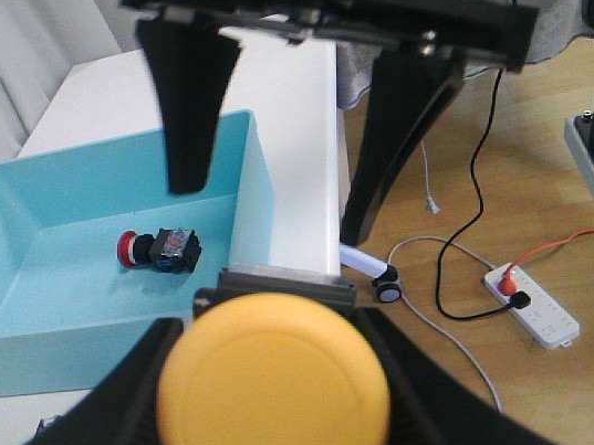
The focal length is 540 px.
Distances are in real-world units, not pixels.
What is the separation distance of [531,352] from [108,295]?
39.25 inches

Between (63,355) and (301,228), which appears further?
(301,228)

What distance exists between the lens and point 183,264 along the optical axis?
522mm

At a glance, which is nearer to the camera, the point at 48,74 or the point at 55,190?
the point at 55,190

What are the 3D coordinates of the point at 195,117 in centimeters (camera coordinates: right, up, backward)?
(-4.2, 4.3, -22.1)

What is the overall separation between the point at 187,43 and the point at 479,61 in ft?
0.346

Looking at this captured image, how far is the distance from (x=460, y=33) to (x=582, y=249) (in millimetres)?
1360

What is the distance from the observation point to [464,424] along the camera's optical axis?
2.98 inches

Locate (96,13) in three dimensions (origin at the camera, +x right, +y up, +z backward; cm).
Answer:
(-33.3, 34.8, -89.0)

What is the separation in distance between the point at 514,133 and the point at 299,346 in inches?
70.43

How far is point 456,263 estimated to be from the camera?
142.9 centimetres

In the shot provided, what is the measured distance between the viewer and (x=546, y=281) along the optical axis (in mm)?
1332

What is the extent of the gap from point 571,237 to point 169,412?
149.6 centimetres

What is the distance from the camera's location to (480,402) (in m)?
0.082

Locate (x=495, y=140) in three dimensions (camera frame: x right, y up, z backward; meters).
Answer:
(0.615, 0.255, -1.716)

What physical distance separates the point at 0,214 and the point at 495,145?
1.476 meters

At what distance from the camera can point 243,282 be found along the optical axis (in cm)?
12.0

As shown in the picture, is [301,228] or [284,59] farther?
[284,59]

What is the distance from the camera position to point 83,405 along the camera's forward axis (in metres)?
0.080

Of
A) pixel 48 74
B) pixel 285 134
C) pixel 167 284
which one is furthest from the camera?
pixel 48 74

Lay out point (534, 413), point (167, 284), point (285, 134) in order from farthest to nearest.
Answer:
point (534, 413) > point (285, 134) > point (167, 284)

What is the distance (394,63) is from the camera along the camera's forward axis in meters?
0.176

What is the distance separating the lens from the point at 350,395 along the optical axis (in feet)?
0.289
